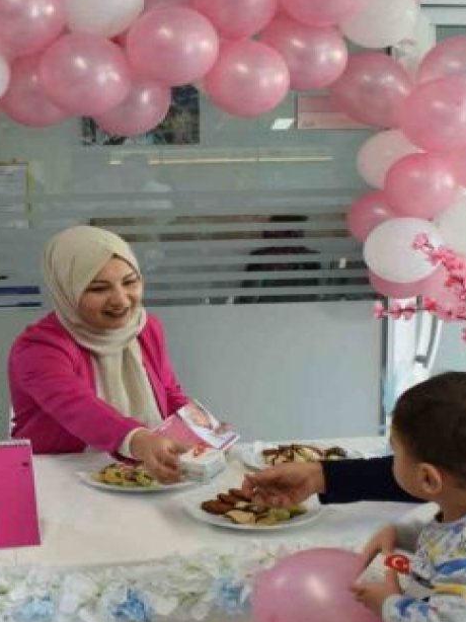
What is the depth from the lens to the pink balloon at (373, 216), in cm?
330.1
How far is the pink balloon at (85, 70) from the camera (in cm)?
261.5
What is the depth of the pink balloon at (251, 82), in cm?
273.0
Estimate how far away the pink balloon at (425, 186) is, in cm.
298.0
